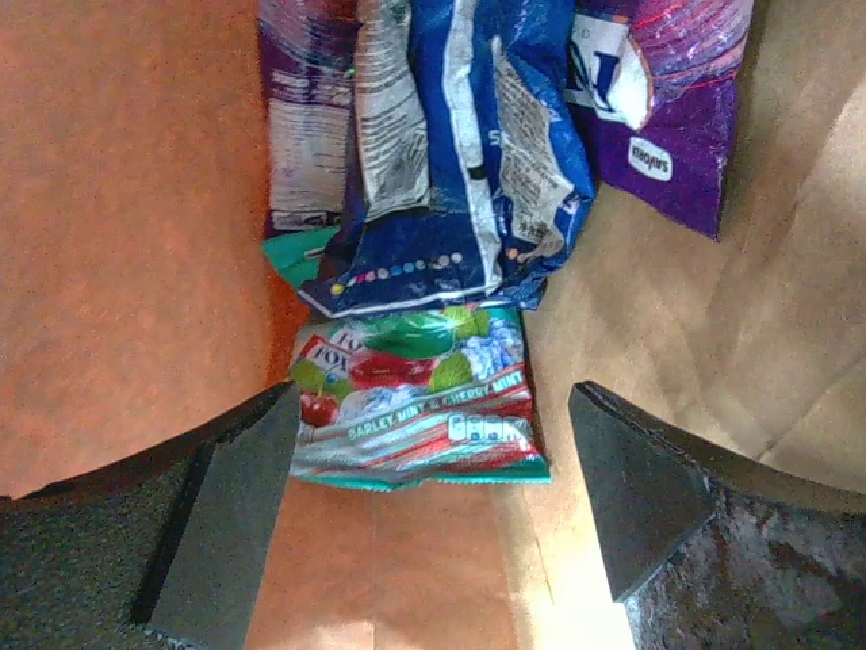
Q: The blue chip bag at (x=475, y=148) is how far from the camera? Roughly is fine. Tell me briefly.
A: 0.24m, roughly.
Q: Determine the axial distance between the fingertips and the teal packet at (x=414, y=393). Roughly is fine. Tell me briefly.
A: 0.06m from the fingertips.
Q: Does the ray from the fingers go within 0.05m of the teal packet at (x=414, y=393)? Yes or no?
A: No
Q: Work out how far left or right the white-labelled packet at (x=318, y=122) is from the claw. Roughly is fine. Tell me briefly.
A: It's 0.06m to the left.
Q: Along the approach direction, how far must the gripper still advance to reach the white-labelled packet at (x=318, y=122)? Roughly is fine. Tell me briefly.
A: Around 0.16m forward.
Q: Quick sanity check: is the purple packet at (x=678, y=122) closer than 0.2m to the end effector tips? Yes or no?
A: Yes
